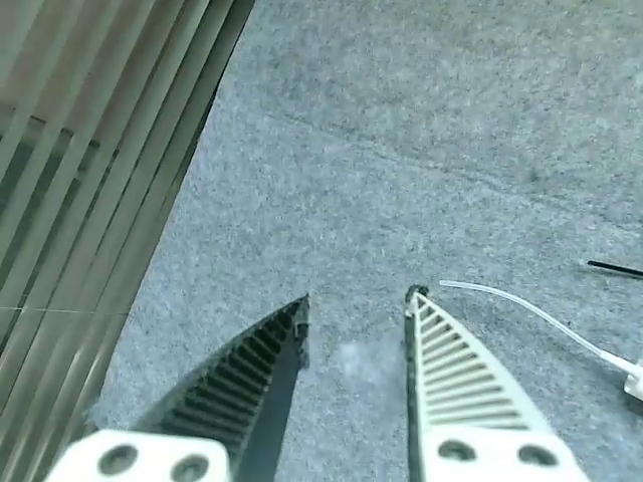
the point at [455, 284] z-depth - 27.7 cm.
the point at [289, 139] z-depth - 34.7 cm.
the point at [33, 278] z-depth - 35.8 cm.
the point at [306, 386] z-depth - 31.4 cm.
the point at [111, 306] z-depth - 41.7 cm.
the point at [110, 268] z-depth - 40.3 cm.
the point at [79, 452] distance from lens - 7.4 cm.
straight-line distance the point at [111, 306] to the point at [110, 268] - 3.9 cm.
